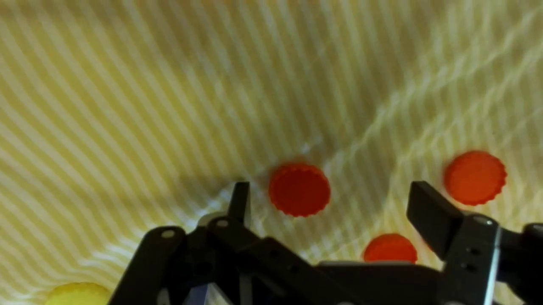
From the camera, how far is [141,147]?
14.5cm

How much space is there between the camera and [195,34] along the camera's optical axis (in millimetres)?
128

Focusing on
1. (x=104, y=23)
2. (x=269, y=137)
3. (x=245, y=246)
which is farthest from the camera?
(x=269, y=137)

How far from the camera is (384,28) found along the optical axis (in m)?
0.14

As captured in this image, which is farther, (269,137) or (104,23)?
(269,137)

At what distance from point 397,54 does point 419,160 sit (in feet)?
0.21

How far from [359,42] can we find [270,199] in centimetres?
8.9

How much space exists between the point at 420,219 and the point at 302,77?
87 millimetres

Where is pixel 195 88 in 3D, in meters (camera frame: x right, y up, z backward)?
(-0.034, 0.029, -0.137)

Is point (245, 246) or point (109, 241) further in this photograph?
point (109, 241)

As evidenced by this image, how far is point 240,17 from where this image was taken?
5.04 inches

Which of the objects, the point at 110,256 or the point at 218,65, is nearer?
the point at 218,65

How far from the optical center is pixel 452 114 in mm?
161

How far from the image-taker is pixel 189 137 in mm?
145

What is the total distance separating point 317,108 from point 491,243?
0.277ft

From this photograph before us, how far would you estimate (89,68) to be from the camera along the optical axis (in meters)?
0.13

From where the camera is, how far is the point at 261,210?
17.3 centimetres

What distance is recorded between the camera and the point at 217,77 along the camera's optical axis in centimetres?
13.6

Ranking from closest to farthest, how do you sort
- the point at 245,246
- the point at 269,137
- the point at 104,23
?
the point at 245,246 → the point at 104,23 → the point at 269,137

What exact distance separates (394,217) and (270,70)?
0.383 feet

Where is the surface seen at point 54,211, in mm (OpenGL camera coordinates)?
(-106, -27, -150)

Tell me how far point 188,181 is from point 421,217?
0.371 feet

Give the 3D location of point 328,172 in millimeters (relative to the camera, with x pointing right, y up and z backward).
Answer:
(30, -10, -167)
